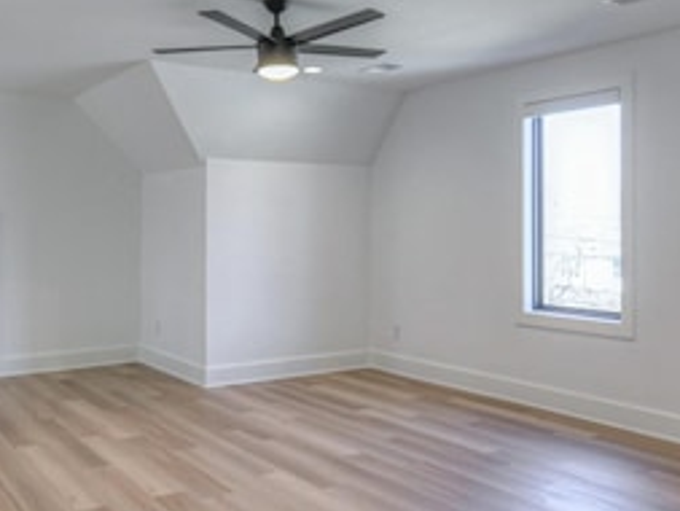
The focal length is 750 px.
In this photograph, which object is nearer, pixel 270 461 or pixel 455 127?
pixel 270 461

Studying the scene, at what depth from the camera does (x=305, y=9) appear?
3.95 m

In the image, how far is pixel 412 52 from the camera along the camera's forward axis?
16.1 ft

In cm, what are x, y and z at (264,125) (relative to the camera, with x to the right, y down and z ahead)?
(-59, -103, 587)

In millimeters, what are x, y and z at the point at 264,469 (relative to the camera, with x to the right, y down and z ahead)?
(-396, 1116, 4011)

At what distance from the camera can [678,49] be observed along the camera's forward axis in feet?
14.4

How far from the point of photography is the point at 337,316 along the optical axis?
6725 mm

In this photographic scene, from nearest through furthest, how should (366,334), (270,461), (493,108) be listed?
(270,461) → (493,108) → (366,334)

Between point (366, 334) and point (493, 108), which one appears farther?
point (366, 334)

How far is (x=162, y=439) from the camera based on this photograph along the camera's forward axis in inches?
180

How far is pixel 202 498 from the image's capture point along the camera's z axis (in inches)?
141

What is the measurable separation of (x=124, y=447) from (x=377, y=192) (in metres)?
3.30

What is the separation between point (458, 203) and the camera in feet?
19.4

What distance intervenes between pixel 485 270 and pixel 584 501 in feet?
7.84

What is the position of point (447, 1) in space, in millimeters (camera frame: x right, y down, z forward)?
(553, -1312, 3823)

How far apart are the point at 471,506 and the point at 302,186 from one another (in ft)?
11.8

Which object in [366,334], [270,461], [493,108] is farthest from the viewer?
[366,334]

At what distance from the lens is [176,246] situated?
6514 millimetres

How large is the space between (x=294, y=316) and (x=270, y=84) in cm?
202

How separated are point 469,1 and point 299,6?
2.88 ft

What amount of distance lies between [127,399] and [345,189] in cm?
257

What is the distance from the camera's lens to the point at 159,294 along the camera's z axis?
22.3 feet

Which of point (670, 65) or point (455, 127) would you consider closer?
point (670, 65)
